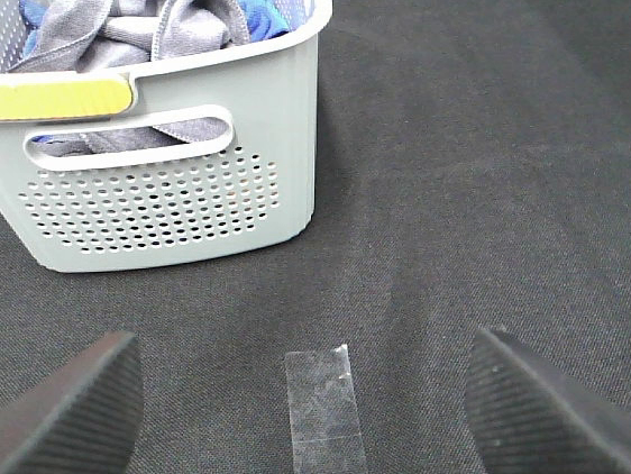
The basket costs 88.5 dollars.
Camera-wise, the point at <127, 30> or the bright blue cloth at <261, 8>, which is closer? -> The point at <127, 30>.
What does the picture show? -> A light grey plastic basket filled with grey and blue cloths sits on a dark fabric surface, with two ribbed gripper fingers in the foreground.
From the camera, how far is the point at <262, 417>, in centimeters? -> 36.3 centimetres.
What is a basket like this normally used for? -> It is normally used for holding and carrying things such as laundry.
distance camera the point at <2, 199>
Answer in centimeters. -> 35.9 centimetres.
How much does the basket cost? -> 88.5 dollars
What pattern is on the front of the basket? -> It has rows of small round holes.
How distant is the bright blue cloth at <261, 8> from the grey perforated basket at <170, 194>, in centimeters? -> 26.7 centimetres.
